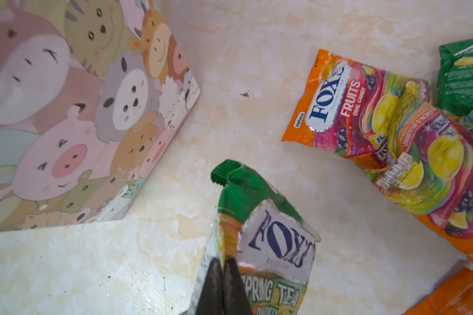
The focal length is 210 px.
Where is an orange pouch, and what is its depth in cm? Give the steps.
Position in the image: (346, 106)
Edge pixels: (343, 156), (372, 67)
Size in the image = sqrt((372 - 343)^2 + (156 - 67)^2) = 94 px
Actual size ≈ 11.5 cm
Distance = focal length * actual size / size in the image = 210 * 11.5 / 94 = 25.7 cm
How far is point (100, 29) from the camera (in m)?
0.134
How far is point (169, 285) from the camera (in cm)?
26.0
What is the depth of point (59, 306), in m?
0.268
